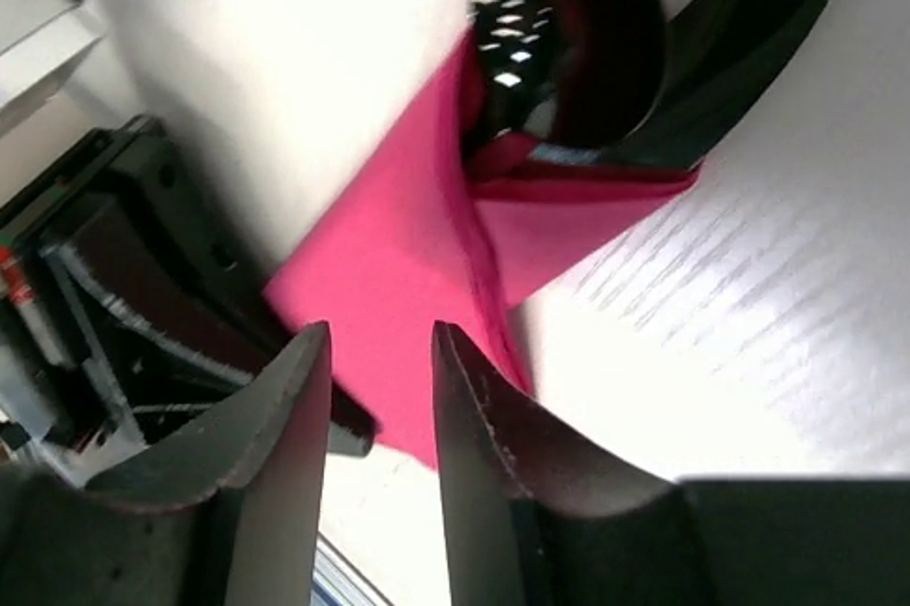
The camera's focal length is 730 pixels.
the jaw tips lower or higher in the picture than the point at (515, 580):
higher
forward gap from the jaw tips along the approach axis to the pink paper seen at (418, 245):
0.04 meters
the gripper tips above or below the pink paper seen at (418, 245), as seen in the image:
below
